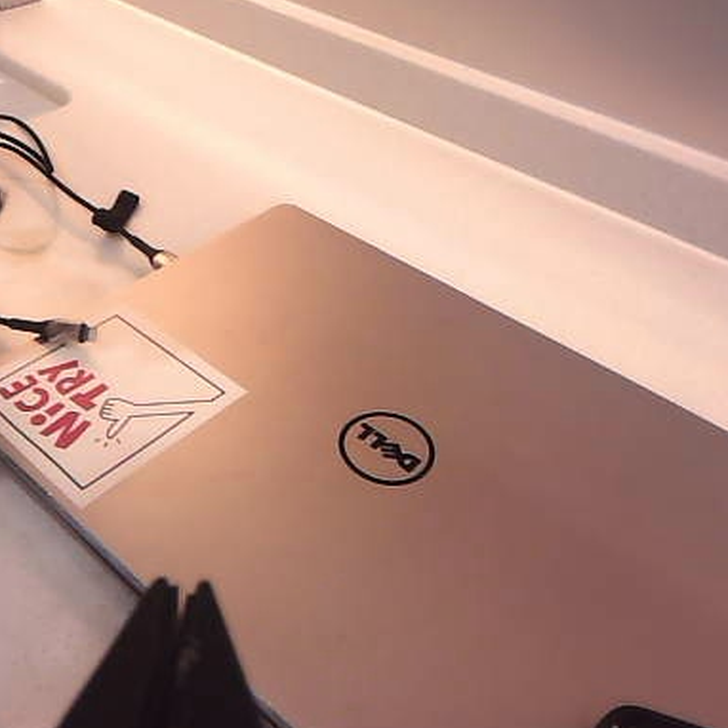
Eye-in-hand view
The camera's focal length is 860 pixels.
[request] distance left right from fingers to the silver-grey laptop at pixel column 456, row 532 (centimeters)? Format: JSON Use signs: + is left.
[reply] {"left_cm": -7.8}
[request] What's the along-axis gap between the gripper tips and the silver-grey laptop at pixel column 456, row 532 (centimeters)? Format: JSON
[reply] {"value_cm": 17.1}
